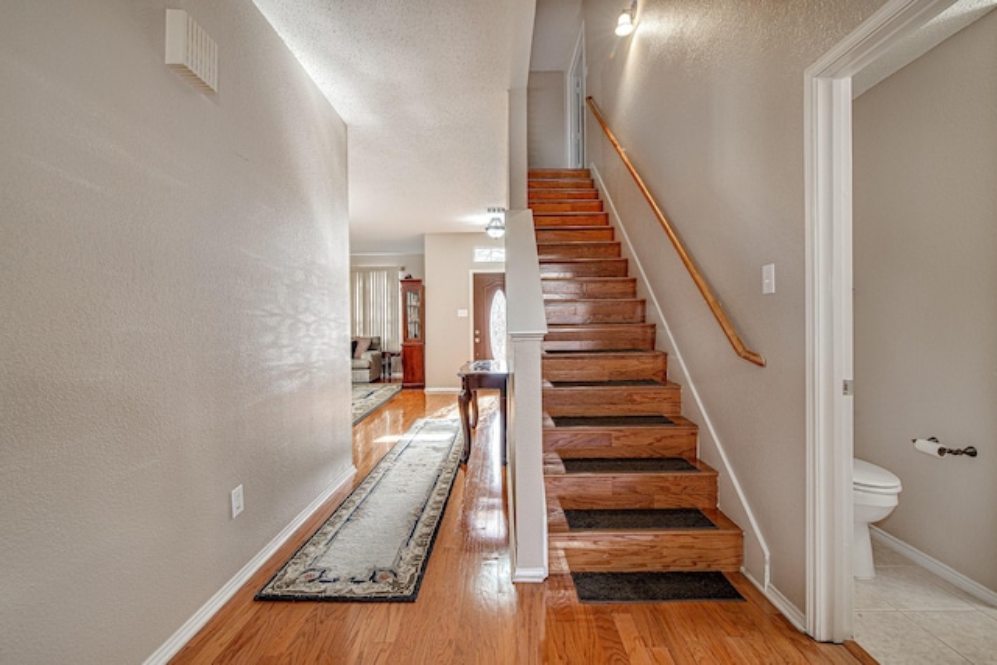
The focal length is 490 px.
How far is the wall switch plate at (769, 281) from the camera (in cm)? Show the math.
Opposite edges: (768, 263), (768, 294)
Actual span ≈ 11.8 cm
Apparent span = 294 − 263 = 31 px
Distance = focal length × actual span ÷ apparent span = 490 × 11.8 ÷ 31 = 186.5 cm
